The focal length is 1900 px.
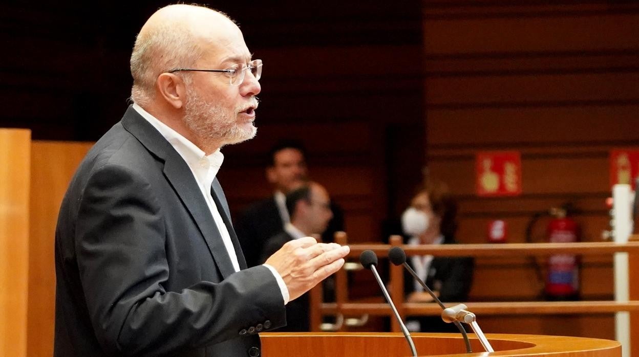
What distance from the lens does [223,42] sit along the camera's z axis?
409 cm

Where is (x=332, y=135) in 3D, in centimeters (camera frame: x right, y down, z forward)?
(11, -39, 1722)

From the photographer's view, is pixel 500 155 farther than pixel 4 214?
Yes

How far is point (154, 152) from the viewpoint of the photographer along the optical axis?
392cm

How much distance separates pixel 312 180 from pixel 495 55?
286 centimetres

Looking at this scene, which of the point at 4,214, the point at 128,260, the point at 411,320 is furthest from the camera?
the point at 411,320

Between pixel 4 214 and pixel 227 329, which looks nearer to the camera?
pixel 227 329

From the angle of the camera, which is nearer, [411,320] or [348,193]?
[411,320]

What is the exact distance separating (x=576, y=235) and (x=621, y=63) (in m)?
1.44

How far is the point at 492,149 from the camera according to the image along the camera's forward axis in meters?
15.0

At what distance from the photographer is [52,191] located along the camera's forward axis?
26.1ft

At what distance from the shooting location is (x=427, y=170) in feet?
49.8

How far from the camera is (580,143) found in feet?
49.2

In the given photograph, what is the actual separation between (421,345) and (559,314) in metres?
10.7

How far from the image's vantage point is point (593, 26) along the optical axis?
14.8 meters

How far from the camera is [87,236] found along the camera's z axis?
357 cm

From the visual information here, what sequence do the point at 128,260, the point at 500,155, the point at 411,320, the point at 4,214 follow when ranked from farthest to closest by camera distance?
the point at 500,155 > the point at 411,320 > the point at 4,214 > the point at 128,260

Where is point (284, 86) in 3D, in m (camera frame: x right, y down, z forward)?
(-0.31, -0.83, 17.20)

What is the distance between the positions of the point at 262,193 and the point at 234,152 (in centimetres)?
46

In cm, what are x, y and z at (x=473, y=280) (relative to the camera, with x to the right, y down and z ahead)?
(121, 80, 1491)

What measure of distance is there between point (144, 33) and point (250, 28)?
13.1 metres

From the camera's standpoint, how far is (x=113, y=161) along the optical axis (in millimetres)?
3682

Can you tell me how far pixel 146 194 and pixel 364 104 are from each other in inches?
529
